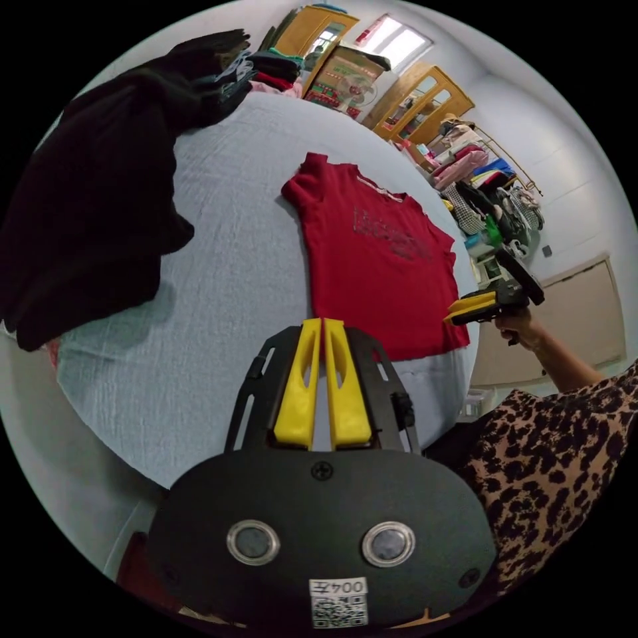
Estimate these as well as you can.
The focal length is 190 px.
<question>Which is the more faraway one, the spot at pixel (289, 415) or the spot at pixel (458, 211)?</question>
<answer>the spot at pixel (458, 211)</answer>
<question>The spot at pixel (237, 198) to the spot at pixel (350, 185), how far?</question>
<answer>9.4 inches</answer>
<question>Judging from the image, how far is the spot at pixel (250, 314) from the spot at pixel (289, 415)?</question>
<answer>5.9 inches</answer>
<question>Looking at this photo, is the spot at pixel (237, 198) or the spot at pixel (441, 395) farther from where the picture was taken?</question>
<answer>the spot at pixel (441, 395)</answer>
